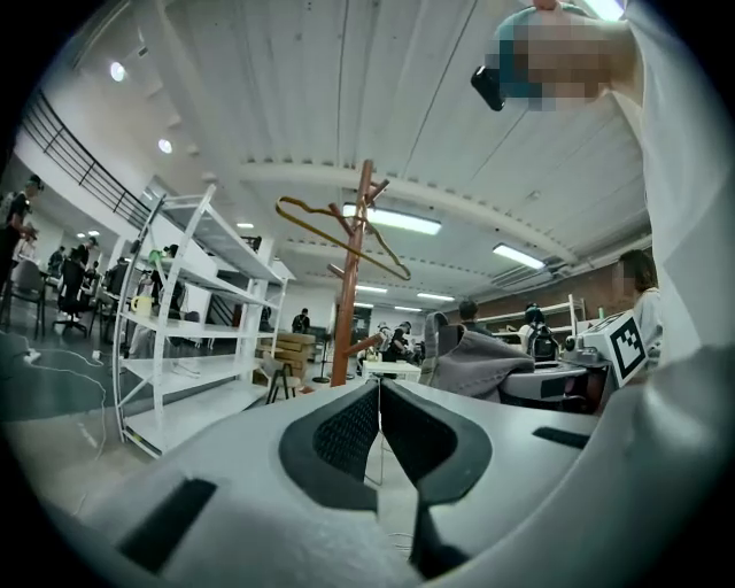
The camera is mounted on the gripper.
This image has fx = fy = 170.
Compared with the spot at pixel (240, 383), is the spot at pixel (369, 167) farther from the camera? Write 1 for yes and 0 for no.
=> 0
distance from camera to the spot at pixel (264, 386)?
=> Roughly 2.24 meters from the viewpoint.
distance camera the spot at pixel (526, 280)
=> 3.37 meters from the camera.
